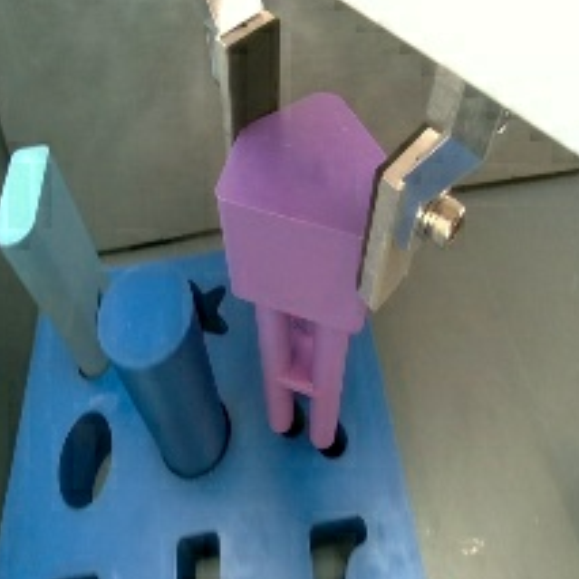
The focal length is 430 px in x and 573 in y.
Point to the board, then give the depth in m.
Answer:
(107, 550), 0.229 m

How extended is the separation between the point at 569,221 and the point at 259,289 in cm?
35.5

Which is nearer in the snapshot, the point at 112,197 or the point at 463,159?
the point at 463,159

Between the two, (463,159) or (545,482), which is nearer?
(463,159)

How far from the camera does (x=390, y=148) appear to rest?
39.3cm

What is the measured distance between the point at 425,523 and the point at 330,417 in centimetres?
10.7

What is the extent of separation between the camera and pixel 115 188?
37.6 centimetres

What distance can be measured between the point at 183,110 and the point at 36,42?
126 mm

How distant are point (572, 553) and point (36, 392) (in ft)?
1.161

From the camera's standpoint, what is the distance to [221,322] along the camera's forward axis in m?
0.297

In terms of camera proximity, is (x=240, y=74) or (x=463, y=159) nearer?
(x=463, y=159)

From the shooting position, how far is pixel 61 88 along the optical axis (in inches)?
14.08

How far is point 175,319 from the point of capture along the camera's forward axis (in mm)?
175

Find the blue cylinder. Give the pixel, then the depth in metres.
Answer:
(167, 368), 0.172 metres

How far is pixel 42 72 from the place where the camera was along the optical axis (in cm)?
35.4

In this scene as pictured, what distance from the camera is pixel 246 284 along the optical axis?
16.9 cm

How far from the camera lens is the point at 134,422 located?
26.2 centimetres

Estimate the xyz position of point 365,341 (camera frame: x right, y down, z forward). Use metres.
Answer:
(0.050, 0.026, 0.283)

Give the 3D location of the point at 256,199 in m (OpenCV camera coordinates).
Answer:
(-0.011, -0.022, 0.141)
